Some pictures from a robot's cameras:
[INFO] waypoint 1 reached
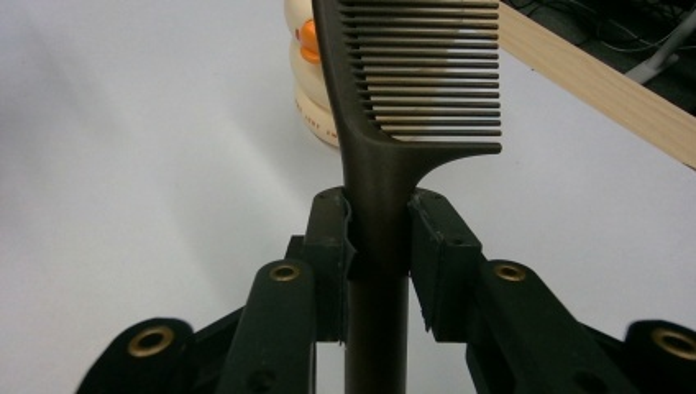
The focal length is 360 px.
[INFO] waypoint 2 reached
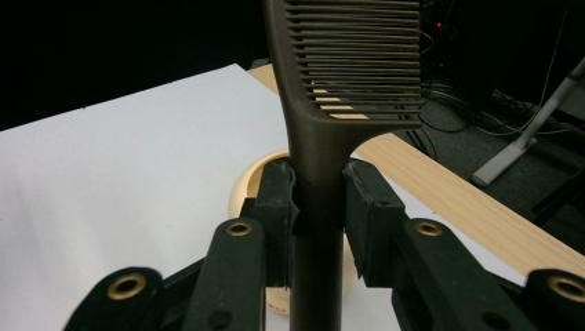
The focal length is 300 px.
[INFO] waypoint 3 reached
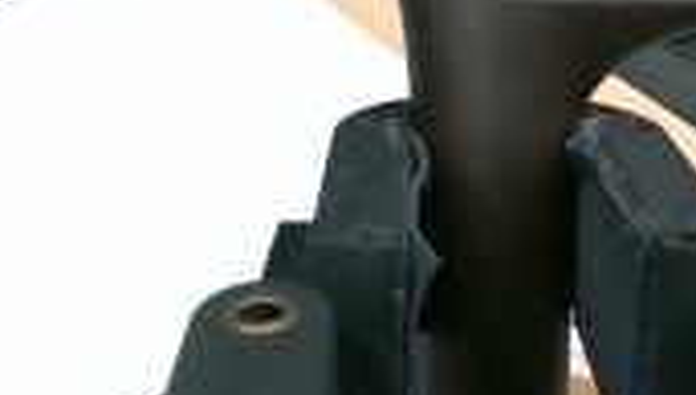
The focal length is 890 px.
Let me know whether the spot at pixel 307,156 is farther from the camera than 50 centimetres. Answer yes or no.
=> no
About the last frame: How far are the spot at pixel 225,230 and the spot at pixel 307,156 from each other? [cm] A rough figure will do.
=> approx. 5 centimetres
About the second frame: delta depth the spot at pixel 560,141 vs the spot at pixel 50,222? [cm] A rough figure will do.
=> approx. 119 centimetres
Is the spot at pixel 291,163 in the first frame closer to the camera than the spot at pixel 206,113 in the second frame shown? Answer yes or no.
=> yes
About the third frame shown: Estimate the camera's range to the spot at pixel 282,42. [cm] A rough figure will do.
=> approx. 39 centimetres
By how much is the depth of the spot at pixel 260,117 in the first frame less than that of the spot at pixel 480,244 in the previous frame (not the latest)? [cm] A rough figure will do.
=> 5 centimetres
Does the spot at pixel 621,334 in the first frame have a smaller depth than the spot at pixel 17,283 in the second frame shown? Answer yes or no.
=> yes
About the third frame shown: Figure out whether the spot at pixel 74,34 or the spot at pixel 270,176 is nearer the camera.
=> the spot at pixel 270,176
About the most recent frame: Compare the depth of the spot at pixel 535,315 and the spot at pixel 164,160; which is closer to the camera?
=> the spot at pixel 535,315
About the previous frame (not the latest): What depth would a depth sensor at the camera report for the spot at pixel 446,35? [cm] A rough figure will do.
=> approx. 162 centimetres
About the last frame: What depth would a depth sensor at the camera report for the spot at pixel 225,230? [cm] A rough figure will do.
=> approx. 31 centimetres
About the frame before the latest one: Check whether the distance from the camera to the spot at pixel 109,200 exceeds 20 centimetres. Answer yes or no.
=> yes
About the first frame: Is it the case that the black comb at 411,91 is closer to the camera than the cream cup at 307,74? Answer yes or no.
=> yes
